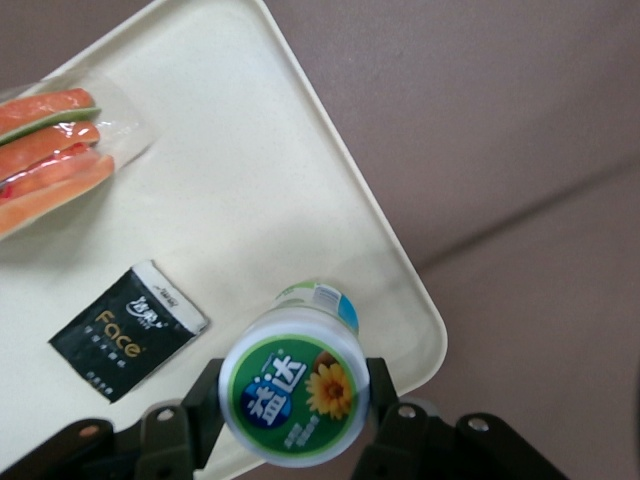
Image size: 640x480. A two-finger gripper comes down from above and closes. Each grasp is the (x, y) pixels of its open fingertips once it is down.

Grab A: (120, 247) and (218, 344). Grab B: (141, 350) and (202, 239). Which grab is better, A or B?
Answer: A

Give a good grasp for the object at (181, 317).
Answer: [[94, 280], [179, 370]]

